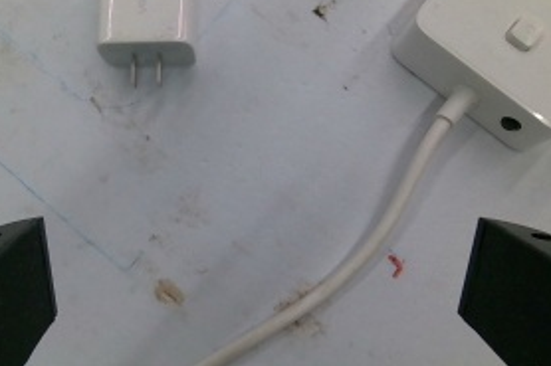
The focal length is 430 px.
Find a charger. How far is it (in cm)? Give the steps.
Location: (145, 18)
Edge pixels: (100, 38), (191, 38)
Size in the image = 191 - 100 = 91 px
Real size ≈ 4.4 cm
Distance = focal length * real size / size in the image = 430 * 4.4 / 91 = 20.8 cm
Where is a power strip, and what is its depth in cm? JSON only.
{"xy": [538, 46], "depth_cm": 18.8}
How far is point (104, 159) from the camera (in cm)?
22.2
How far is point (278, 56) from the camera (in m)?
0.22
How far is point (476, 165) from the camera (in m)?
0.21
